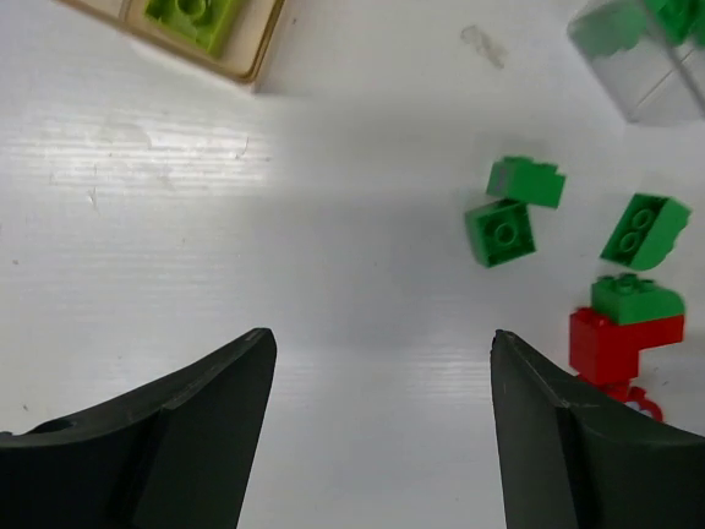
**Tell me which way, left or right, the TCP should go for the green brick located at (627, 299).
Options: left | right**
right

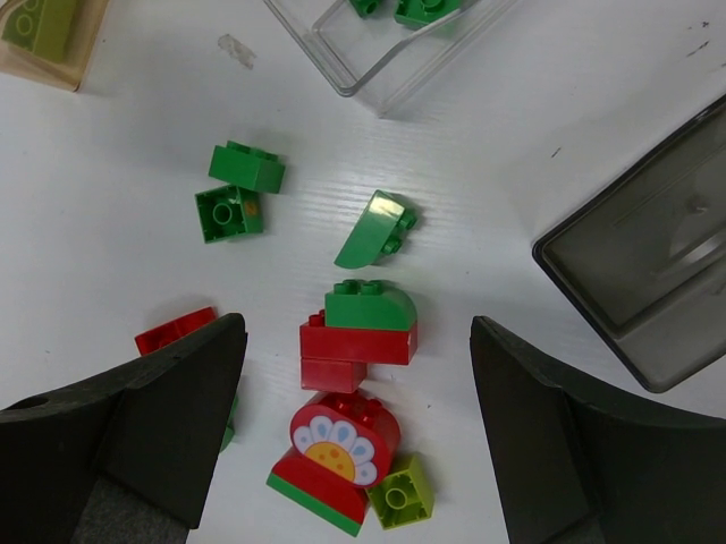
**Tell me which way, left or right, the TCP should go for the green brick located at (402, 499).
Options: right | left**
right

